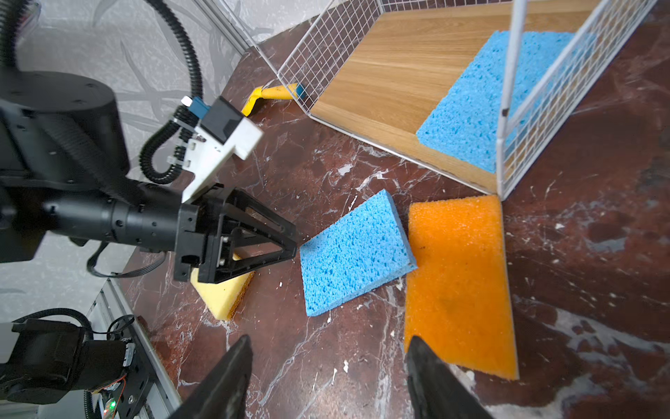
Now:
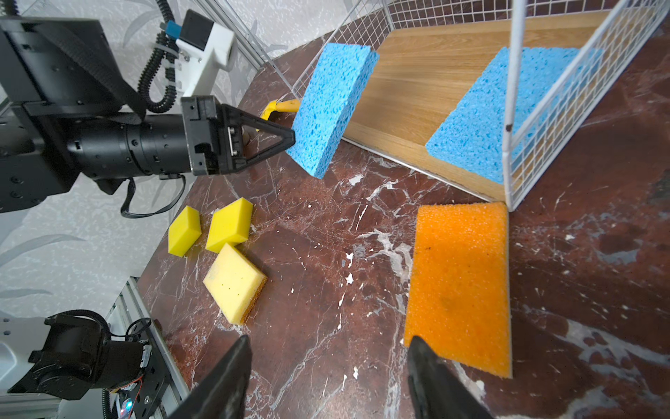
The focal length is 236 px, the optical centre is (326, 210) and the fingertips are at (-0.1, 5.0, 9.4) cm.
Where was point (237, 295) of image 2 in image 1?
[223, 290]
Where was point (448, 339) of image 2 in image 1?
[450, 342]
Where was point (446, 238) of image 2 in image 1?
[440, 235]
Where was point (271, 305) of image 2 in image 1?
[259, 299]
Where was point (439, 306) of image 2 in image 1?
[438, 308]
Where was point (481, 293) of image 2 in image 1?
[481, 292]
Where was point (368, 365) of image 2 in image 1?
[359, 358]
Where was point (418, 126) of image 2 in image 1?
[409, 113]
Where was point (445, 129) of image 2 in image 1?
[436, 116]
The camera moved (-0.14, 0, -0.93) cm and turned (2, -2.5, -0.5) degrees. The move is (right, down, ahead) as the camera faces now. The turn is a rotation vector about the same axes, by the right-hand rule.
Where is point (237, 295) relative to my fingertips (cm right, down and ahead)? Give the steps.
Match in image 1: (223, 290)
Lens distortion: small
Without the rotation = (223, 290) rotated by (-2, 2.5, 0.5) degrees = (233, 297)
Disparity in x = 233 - 237 = -4 px, too small to triangulate
Depth by eye ~ 32.6 cm
Right of the camera ~ -12.2 cm
Down from the camera ~ 11.0 cm
From the fingertips = (right, down, depth) - fingertips = (-12.2, 11.0, 32.6) - (-0.1, 5.0, 9.4) = (-12.1, 6.0, 23.2) cm
If I closed now, would that point be between the fingertips? no
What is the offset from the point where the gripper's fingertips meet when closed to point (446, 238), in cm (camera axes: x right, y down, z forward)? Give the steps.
Match in image 1: (440, 235)
Lens distortion: small
Without the rotation = (440, 235) rotated by (-2, 2.5, 0.5) degrees = (453, 245)
Disparity in x = 453 - 446 = 7 px, too small to triangulate
Depth by eye ~ 20.5 cm
Right of the camera ~ 10.5 cm
Down from the camera ~ 2.2 cm
From the fingertips = (right, down, depth) - fingertips = (10.5, 2.2, 20.5) - (-0.1, 5.0, 9.4) = (10.6, -2.8, 11.1) cm
If I closed now, would that point be between the fingertips? no
